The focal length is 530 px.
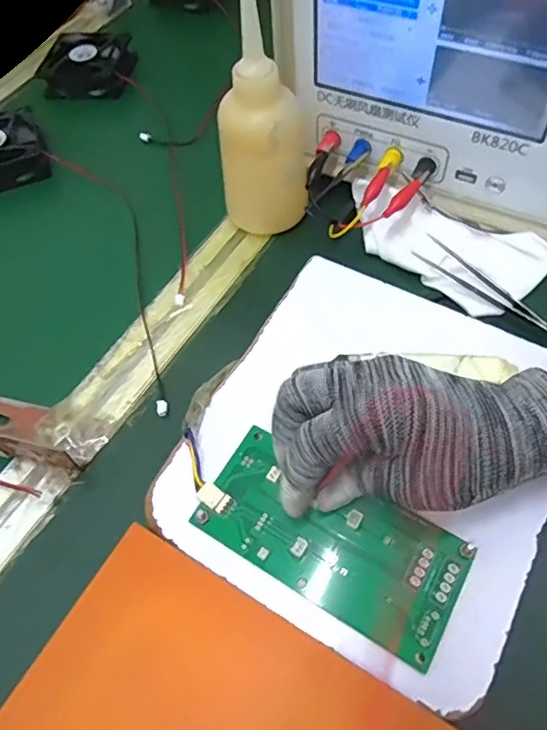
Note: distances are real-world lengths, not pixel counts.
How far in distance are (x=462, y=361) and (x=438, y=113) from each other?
0.539ft

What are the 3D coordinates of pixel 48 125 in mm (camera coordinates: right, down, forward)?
(-224, -238, 530)

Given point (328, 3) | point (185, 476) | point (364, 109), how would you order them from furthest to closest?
point (364, 109)
point (328, 3)
point (185, 476)

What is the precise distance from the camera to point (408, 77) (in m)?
0.34

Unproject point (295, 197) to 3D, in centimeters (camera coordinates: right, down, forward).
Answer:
(1.6, -12.1, 38.5)

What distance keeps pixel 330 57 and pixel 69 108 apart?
306mm

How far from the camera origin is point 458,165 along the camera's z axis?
1.214 feet

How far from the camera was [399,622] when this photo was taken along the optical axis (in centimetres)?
25.5

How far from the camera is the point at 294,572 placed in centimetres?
27.0

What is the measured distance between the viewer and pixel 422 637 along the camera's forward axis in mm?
252

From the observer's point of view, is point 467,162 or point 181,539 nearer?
point 181,539

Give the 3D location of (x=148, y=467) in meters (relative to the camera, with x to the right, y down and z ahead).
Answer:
(-0.078, 0.064, 0.335)

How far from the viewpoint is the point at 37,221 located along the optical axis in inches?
20.54

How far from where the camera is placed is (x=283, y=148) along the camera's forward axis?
0.36m

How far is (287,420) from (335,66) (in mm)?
250

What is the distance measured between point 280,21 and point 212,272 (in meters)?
0.17

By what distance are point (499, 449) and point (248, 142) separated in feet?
0.82

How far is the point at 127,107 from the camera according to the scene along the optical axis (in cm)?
52.2

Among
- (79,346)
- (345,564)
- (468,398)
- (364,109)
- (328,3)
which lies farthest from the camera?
(79,346)

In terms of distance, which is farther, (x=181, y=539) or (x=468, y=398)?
(x=181, y=539)

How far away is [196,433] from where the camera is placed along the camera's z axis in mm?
307

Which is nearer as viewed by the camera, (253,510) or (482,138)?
(253,510)

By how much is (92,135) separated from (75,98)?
61 millimetres
